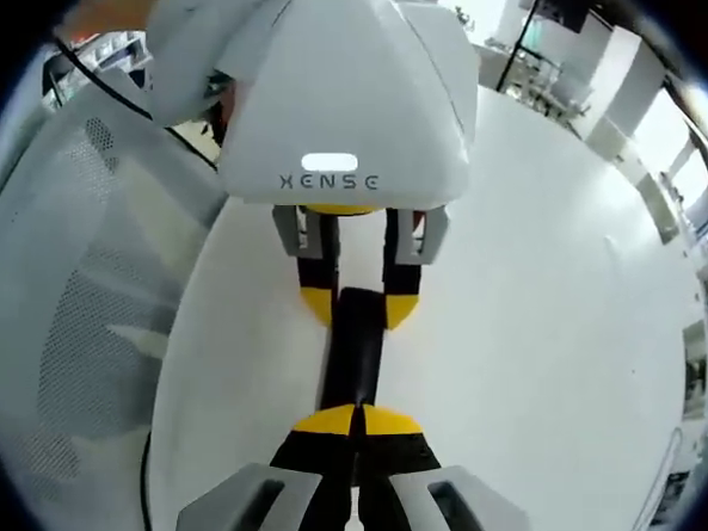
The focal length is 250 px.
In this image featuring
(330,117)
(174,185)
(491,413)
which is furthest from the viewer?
(174,185)

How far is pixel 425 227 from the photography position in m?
0.130

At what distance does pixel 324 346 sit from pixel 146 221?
206 millimetres

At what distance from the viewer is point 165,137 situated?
169 mm

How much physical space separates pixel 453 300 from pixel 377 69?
20.8 cm

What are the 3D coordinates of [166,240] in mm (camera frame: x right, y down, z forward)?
(-190, -29, 204)

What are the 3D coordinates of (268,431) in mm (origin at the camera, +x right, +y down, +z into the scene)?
(-67, 126, 155)

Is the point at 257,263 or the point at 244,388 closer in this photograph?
the point at 244,388

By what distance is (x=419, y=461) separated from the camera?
61mm

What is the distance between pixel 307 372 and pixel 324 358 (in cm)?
1.7

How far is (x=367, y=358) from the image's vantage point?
17.3cm

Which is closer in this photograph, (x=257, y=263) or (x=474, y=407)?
(x=474, y=407)

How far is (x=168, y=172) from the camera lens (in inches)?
7.33

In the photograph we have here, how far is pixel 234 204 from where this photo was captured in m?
0.247

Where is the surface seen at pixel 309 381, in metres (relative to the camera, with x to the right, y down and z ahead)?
(-0.034, 0.088, 0.177)

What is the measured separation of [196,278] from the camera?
207mm

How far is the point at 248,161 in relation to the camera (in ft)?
0.142

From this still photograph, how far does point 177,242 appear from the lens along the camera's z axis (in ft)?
0.715

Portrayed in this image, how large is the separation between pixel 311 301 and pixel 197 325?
0.114 metres

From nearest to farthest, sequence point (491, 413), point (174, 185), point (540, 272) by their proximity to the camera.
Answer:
1. point (491, 413)
2. point (174, 185)
3. point (540, 272)

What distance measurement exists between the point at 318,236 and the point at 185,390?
17.5cm

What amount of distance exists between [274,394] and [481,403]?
0.569ft

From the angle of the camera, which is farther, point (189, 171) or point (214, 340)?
point (189, 171)
